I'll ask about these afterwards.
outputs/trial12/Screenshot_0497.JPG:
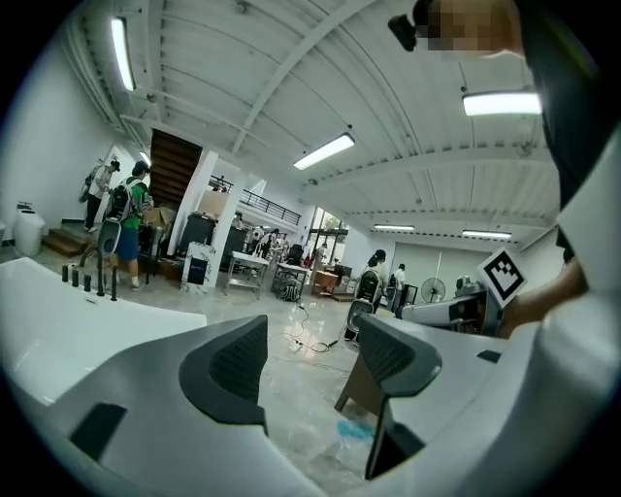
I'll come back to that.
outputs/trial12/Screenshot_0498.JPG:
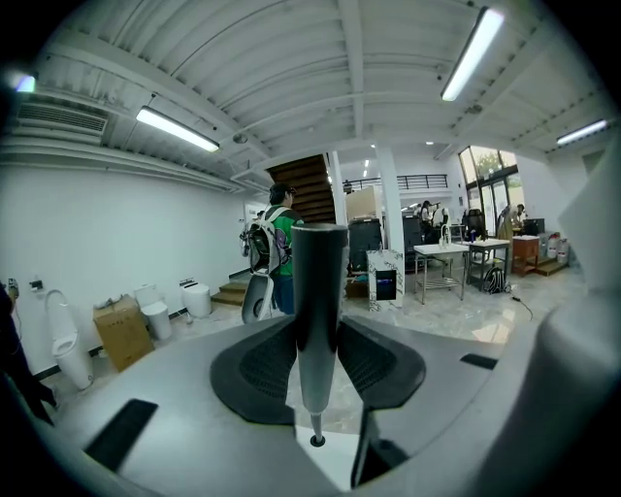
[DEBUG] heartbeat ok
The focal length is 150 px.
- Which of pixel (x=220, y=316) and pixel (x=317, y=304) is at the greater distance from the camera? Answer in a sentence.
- Between pixel (x=220, y=316) and pixel (x=317, y=304), the greater distance from the camera belongs to pixel (x=220, y=316).
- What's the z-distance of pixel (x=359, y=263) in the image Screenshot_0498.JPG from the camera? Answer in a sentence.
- Pixel (x=359, y=263) in the image Screenshot_0498.JPG sits 2.56 meters from the camera.
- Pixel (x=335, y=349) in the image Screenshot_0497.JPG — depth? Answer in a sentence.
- Pixel (x=335, y=349) in the image Screenshot_0497.JPG has a depth from the camera of 1.70 meters.
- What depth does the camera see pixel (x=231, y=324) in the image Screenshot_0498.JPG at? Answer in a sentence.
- The distance from the camera to pixel (x=231, y=324) in the image Screenshot_0498.JPG comes out to 1.81 meters.
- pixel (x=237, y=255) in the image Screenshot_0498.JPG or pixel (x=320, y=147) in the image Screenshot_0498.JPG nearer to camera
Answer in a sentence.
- Between pixel (x=237, y=255) in the image Screenshot_0498.JPG and pixel (x=320, y=147) in the image Screenshot_0498.JPG, the one that comes first in depth is pixel (x=320, y=147) in the image Screenshot_0498.JPG.
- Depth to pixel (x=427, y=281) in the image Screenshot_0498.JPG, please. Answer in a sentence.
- The image puts pixel (x=427, y=281) in the image Screenshot_0498.JPG at a depth of 1.95 meters.
